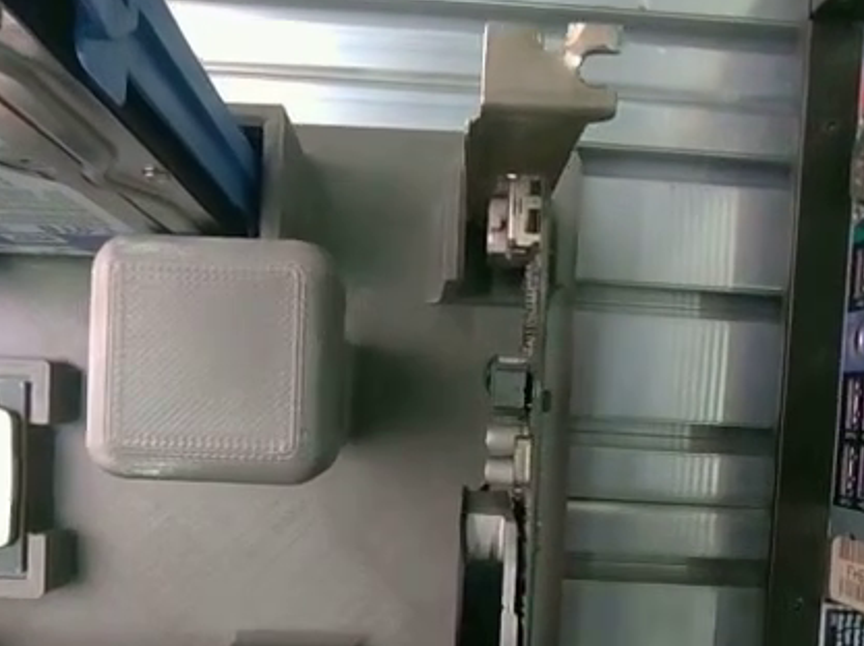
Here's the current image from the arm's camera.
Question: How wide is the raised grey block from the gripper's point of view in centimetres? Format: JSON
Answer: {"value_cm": 3}

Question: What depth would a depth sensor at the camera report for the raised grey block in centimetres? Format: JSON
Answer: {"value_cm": 9}

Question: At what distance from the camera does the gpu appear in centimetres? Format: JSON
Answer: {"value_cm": 16}

